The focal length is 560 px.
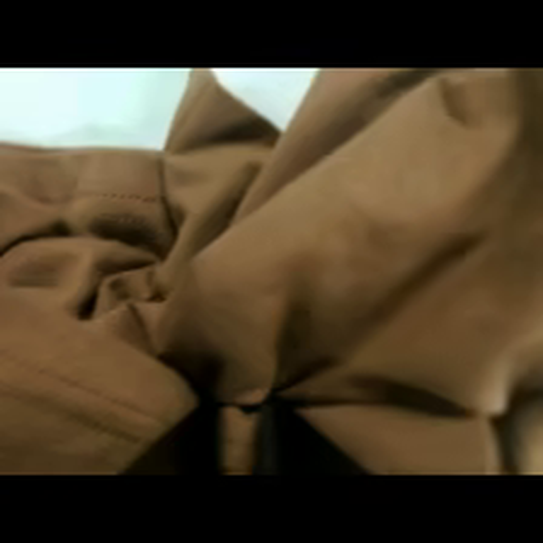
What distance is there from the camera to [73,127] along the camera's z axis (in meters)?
0.188

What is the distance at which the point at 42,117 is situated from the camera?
0.618 feet

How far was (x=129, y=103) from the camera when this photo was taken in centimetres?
18.8
